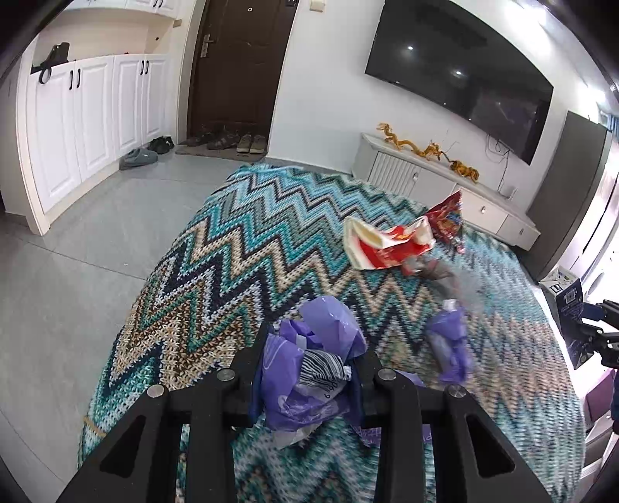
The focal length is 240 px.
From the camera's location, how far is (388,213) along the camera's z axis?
0.344m

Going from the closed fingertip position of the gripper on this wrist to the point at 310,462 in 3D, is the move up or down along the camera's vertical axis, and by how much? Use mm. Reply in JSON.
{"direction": "down", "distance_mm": 77}

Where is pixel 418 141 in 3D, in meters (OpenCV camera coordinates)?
(0.752, -0.854, 1.299)

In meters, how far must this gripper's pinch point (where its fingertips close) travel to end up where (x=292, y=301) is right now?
0.059

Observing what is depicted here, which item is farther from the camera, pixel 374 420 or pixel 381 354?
pixel 381 354

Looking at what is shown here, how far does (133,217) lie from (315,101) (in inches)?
49.09

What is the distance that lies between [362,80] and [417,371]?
1556mm

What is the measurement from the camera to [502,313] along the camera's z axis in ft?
0.780

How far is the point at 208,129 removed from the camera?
5.936 ft

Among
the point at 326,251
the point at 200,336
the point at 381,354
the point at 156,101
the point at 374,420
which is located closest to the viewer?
the point at 374,420

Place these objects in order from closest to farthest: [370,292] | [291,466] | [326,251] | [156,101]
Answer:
[291,466] → [370,292] → [326,251] → [156,101]

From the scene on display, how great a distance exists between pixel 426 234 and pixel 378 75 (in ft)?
4.420

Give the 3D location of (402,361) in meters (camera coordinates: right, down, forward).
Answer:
(0.077, 0.073, 0.168)

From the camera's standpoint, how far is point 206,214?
0.799ft

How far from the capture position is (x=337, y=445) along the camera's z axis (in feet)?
0.376

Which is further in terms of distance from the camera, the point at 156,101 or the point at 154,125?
the point at 154,125

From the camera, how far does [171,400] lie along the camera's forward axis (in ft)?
0.198

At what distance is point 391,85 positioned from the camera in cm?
107.3

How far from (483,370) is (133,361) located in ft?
0.971

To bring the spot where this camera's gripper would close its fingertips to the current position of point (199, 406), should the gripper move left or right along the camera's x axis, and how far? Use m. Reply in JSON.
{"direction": "left", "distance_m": 0.031}

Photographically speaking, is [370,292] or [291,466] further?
[370,292]

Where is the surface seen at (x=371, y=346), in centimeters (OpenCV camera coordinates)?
(5.1, 6.0, 17.3)

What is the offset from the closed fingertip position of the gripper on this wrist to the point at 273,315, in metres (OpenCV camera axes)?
(-0.023, 0.000, 0.044)

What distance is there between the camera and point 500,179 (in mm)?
1371

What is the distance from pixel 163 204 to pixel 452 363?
52.16 inches

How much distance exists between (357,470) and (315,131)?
1.629 meters

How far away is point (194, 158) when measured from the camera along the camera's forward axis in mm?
1568
